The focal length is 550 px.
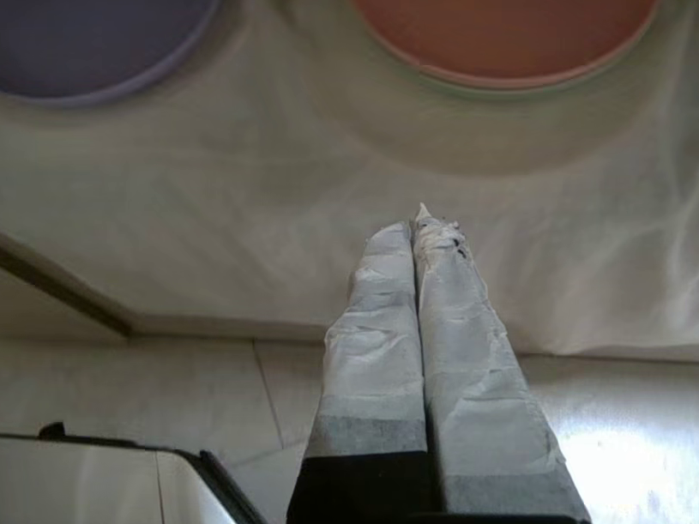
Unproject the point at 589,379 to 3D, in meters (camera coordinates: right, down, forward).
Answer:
(0.319, 0.156, 0.722)

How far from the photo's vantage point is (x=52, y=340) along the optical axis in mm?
822

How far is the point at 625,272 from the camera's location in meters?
0.358

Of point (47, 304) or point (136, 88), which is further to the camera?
point (47, 304)

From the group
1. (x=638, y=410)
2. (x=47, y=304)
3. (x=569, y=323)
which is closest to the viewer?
(x=569, y=323)

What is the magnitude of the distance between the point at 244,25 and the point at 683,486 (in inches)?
27.90

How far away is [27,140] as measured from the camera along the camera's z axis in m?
0.362

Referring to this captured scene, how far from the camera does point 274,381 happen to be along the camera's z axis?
763 mm

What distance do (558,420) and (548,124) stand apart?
50.6 centimetres

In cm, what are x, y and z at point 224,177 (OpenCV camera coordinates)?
(-8.0, -5.5, 35.9)

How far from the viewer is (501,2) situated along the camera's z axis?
358mm

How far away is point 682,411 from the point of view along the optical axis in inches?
27.23

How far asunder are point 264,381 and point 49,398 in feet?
1.019

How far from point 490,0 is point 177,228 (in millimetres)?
269

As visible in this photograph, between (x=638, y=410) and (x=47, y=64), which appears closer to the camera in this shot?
(x=47, y=64)

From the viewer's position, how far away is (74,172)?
0.371m

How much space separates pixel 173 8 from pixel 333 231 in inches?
7.63

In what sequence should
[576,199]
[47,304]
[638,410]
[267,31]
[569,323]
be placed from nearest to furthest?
[576,199] < [267,31] < [569,323] < [47,304] < [638,410]

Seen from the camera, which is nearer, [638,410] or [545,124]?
[545,124]

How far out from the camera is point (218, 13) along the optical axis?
38.3cm

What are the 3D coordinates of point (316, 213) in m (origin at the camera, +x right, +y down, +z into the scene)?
(-0.021, -0.030, 0.348)

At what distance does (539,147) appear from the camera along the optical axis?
1.045ft

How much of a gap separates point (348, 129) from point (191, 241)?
0.166 meters
